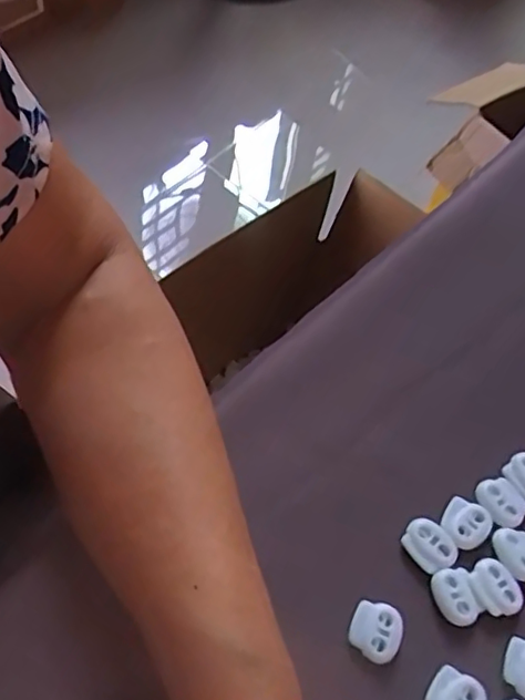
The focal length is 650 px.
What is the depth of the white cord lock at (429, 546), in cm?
28.1
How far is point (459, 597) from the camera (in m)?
0.267
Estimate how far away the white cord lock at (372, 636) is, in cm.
26.1
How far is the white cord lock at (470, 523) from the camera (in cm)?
28.6
